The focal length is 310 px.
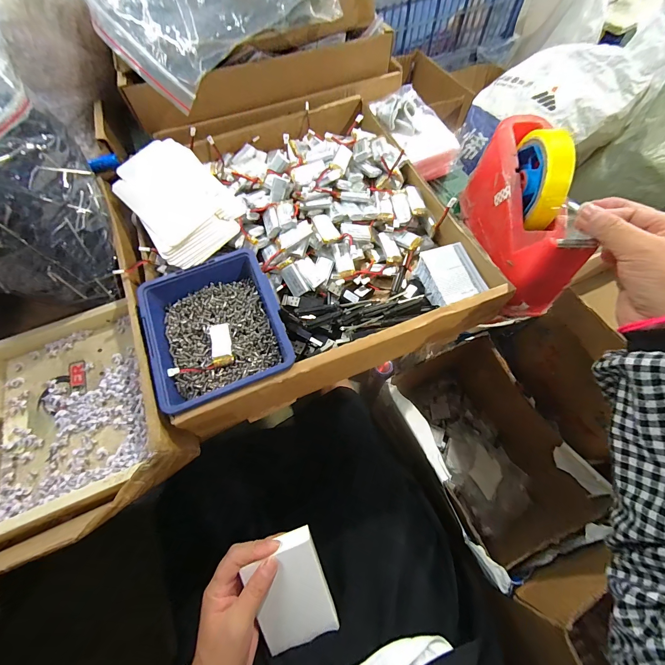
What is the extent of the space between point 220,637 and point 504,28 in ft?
6.22

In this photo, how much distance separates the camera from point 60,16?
1.278 feet

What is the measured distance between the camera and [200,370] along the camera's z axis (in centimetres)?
30.0

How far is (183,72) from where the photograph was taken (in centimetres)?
34.0

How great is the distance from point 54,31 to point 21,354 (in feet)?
1.37

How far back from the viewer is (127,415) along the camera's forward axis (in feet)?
1.02

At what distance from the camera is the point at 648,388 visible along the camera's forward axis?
21.0 cm

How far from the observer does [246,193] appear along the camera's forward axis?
385 millimetres

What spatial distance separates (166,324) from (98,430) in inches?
4.81

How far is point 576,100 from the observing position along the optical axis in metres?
0.83

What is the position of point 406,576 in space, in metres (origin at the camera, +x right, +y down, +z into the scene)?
(0.084, 0.276, 0.351)

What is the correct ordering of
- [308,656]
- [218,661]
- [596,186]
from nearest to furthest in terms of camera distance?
[218,661], [308,656], [596,186]

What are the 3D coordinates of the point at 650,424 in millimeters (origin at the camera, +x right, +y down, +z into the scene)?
(217, 63, 213)

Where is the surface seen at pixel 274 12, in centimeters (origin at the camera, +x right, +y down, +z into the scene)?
(-6.8, -37.2, 36.1)

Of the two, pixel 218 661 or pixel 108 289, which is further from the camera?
pixel 108 289

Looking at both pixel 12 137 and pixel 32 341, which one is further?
pixel 32 341

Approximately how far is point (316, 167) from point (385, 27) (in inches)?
10.34

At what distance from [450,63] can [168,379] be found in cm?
158.9

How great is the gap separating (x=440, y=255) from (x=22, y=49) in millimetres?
596

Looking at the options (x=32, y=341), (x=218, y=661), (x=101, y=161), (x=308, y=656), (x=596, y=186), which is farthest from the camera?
(x=596, y=186)

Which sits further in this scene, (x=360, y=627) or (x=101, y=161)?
(x=101, y=161)

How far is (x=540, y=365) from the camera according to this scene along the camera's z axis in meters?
0.70

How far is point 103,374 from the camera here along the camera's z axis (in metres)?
0.33
